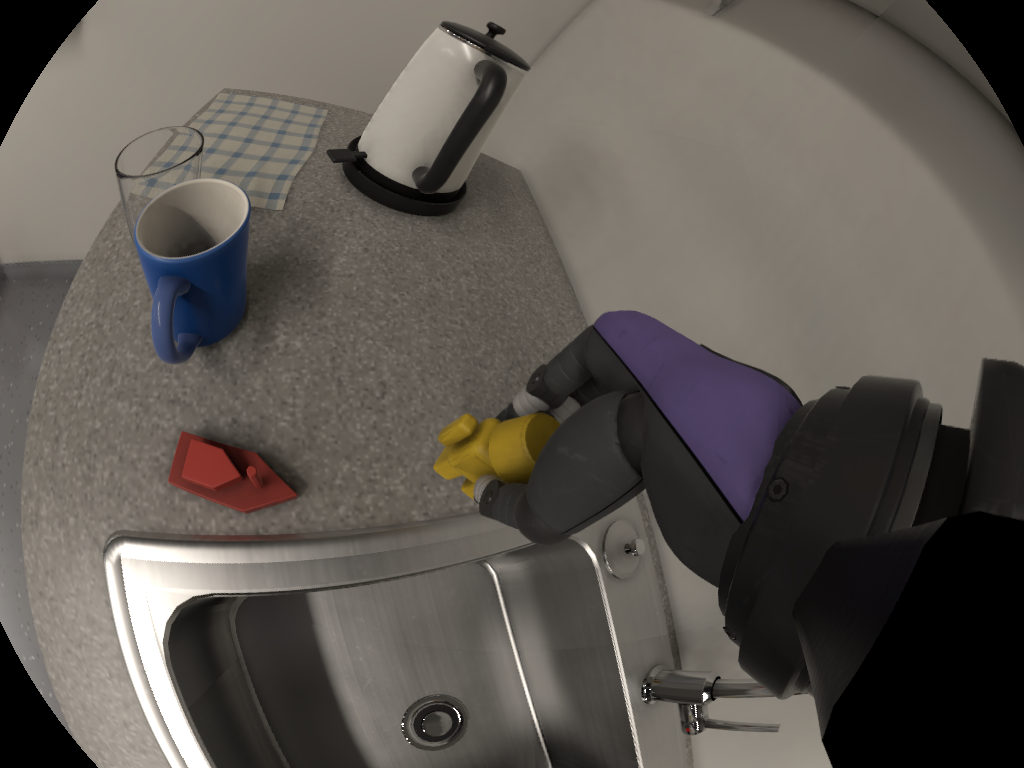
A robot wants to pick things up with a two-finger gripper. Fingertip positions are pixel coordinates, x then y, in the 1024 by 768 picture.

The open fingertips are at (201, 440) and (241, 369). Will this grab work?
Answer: No

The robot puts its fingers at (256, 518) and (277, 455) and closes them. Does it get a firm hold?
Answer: Yes

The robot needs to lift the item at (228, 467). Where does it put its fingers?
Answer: [[155, 485], [287, 457]]

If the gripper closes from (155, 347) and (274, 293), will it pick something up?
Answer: No

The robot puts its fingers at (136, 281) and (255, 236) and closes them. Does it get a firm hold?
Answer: Yes

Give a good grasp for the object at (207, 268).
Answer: [[136, 287], [258, 246]]

